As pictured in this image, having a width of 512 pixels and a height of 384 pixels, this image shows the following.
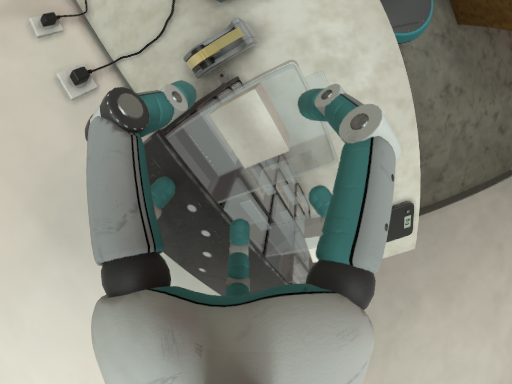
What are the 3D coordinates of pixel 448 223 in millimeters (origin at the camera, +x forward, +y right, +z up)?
(1223, 1705, -279)

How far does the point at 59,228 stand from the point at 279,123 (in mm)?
375

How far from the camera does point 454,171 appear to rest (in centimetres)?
118.4

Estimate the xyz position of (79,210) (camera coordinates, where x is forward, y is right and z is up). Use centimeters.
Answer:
(26.9, -31.6, -3.3)

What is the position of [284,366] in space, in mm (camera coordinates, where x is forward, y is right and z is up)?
(24, 5, -28)

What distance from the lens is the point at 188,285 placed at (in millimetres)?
442

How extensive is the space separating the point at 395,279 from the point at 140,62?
191.1cm

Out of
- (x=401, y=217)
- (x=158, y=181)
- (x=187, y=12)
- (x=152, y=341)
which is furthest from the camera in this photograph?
(x=401, y=217)

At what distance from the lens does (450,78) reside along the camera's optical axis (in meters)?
0.773

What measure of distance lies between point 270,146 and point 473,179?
2300 millimetres

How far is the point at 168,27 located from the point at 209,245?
1.484 ft

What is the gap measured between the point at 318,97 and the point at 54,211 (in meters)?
0.401

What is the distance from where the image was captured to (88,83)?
30.6 centimetres

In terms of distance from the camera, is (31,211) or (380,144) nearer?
(380,144)

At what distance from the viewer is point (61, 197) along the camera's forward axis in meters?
0.241

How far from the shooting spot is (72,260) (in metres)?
0.231

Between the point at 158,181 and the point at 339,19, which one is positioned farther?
the point at 339,19

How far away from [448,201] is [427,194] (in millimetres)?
297

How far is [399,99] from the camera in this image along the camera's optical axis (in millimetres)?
339

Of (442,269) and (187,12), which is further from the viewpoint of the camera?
(442,269)

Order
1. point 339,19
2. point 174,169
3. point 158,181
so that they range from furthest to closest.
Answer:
point 339,19, point 174,169, point 158,181

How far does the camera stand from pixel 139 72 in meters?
0.390

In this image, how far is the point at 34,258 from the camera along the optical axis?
0.551 feet
